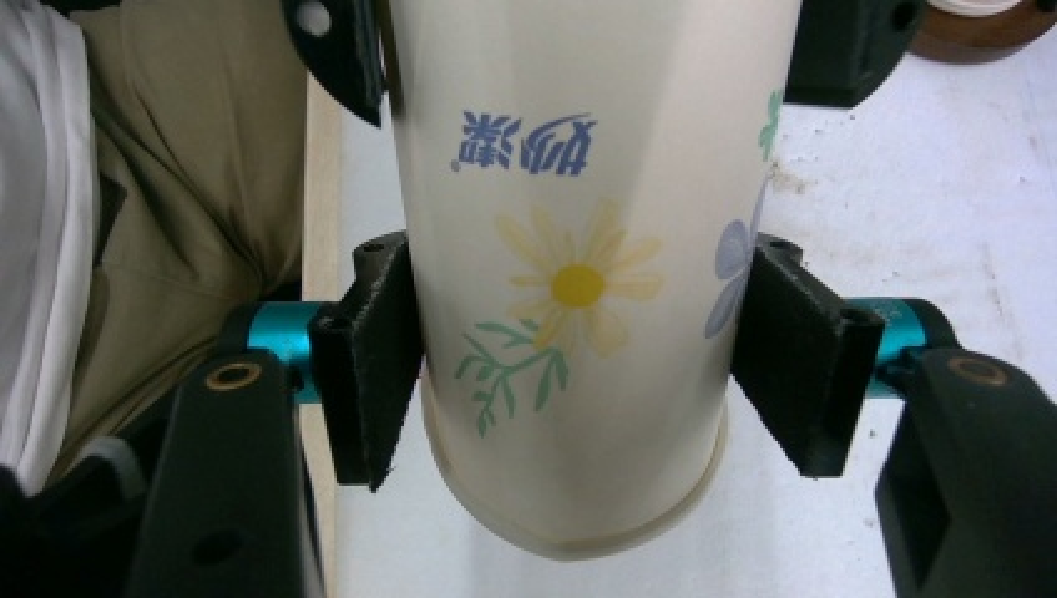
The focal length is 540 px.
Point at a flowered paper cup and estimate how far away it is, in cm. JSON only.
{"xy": [584, 108], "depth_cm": 6.5}
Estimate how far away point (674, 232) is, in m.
0.075
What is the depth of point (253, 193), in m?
0.316
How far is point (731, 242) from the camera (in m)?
0.081
